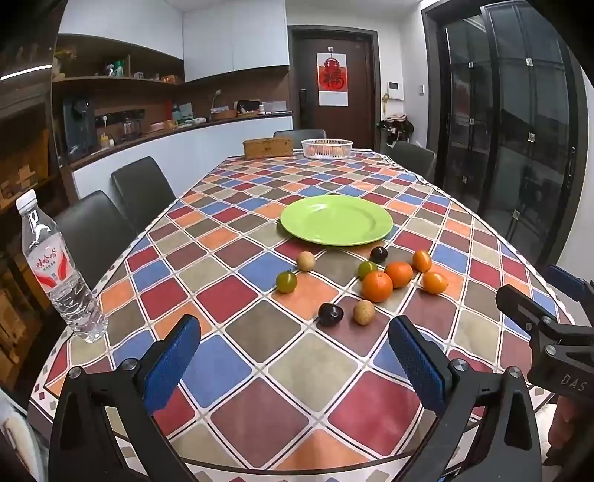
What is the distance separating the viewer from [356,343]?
0.226 meters

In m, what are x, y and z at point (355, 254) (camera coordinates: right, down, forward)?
(0.098, 0.004, 0.361)

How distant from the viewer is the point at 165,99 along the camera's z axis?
1.725 metres

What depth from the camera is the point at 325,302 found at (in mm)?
281

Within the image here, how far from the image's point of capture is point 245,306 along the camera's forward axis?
0.282 m

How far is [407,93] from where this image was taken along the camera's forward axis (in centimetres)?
179.8

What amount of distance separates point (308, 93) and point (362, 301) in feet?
8.544

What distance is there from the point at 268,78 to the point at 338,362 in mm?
2527

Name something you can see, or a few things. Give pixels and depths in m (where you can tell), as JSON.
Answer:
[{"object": "water bottle", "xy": [56, 271]}, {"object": "green plate", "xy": [336, 220], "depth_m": 0.456}, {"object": "white basket", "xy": [327, 148], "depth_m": 0.987}, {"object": "wooden box", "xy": [267, 147], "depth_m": 1.079}, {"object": "tablecloth", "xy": [260, 371], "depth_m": 0.205}]

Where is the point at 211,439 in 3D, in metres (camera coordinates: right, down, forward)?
(-0.073, 0.166, 0.141)

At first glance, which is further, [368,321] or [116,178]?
[116,178]

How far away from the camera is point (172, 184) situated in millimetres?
1406

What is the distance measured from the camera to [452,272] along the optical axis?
0.306 m

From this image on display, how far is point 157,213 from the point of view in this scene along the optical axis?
1.046m

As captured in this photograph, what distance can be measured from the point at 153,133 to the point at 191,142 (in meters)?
0.385

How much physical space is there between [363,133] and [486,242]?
2.447m

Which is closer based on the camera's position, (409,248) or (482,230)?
(409,248)

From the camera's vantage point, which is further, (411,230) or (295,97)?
(295,97)
